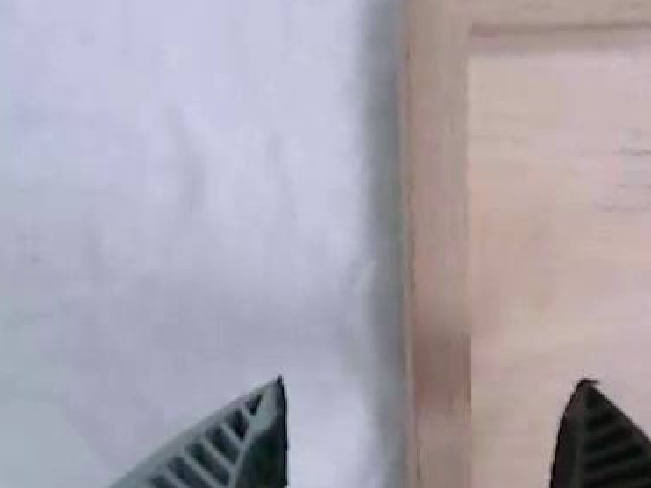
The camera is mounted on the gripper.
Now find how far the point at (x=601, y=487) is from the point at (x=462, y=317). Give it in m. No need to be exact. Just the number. 0.04
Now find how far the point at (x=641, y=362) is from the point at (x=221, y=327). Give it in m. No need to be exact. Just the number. 0.08
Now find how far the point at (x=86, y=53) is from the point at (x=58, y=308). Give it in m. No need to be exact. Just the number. 0.04
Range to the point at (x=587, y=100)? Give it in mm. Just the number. 140
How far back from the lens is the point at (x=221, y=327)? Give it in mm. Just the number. 140
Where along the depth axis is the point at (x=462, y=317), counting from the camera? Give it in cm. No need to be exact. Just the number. 14
